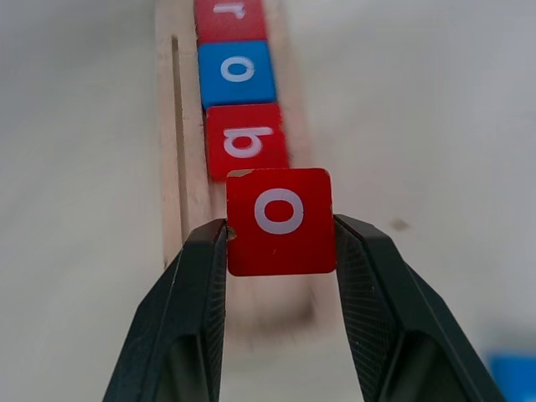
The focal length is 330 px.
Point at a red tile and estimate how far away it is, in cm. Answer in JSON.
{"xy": [224, 21], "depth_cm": 14.1}
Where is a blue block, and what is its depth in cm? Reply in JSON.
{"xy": [235, 69], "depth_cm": 13.3}
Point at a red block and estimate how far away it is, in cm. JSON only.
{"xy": [280, 217], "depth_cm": 9.6}
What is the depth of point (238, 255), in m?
0.095
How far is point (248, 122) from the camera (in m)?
0.125
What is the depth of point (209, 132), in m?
0.123
